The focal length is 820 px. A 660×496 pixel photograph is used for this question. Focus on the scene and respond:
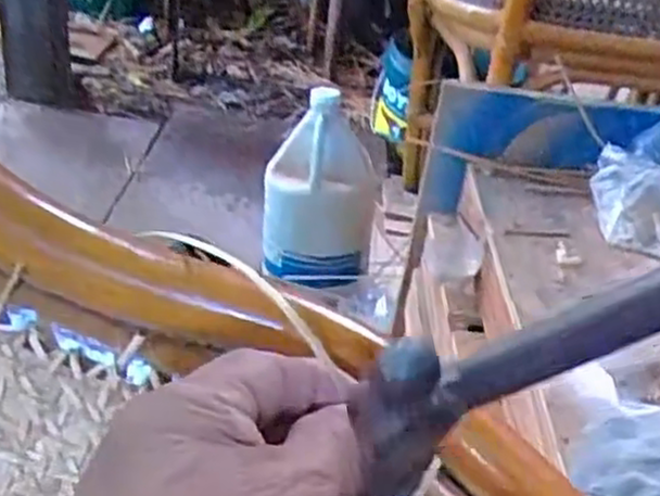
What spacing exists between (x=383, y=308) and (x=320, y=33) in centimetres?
180.1

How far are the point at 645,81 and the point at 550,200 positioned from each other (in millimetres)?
291

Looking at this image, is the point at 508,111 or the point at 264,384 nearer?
the point at 264,384

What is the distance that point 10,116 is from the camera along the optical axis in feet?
5.033

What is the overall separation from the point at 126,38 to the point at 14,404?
7.807 feet

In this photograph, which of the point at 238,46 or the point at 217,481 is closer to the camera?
the point at 217,481

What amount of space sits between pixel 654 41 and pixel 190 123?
1009mm

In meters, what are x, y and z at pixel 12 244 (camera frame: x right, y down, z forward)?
(-0.098, -0.001, 0.256)

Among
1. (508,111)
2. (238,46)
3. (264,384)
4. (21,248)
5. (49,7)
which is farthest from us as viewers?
(238,46)

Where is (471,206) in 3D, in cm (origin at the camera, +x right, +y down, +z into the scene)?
(15.2, -4.4, 87.4)

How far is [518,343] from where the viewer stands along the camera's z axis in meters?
0.193

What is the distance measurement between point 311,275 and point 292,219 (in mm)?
81

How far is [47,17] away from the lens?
1734 millimetres

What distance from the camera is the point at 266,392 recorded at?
221 mm

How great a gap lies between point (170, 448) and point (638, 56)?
970 mm

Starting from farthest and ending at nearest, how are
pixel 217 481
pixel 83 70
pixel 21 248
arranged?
pixel 83 70
pixel 21 248
pixel 217 481

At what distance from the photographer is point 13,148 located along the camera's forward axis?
145.3 cm

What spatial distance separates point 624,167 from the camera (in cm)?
81.6

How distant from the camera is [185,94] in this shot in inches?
86.98

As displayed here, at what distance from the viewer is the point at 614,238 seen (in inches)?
31.55

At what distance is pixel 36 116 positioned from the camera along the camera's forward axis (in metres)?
1.540

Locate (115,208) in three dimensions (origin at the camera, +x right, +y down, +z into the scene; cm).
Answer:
(-35.3, -6.5, 135.7)

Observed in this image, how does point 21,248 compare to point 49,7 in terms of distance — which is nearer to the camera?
point 21,248
